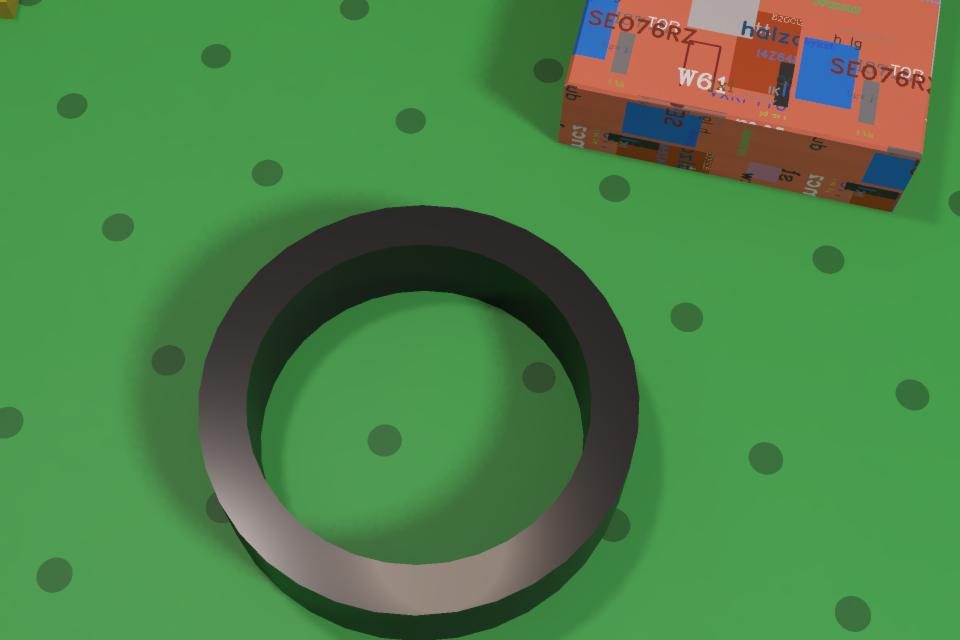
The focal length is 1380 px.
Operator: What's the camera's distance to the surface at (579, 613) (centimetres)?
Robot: Approximately 30.9 centimeters.
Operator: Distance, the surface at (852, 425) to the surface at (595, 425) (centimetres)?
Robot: Approximately 6.8 centimeters.
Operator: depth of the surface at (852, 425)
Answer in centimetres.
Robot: Approximately 32.8 centimeters.
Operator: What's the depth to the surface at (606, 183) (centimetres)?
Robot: Approximately 35.7 centimeters.
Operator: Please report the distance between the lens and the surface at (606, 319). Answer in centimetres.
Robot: Approximately 31.3 centimeters.
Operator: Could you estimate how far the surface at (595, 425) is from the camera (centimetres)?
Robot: Approximately 30.2 centimeters.
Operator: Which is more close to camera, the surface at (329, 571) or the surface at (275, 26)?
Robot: The surface at (329, 571).
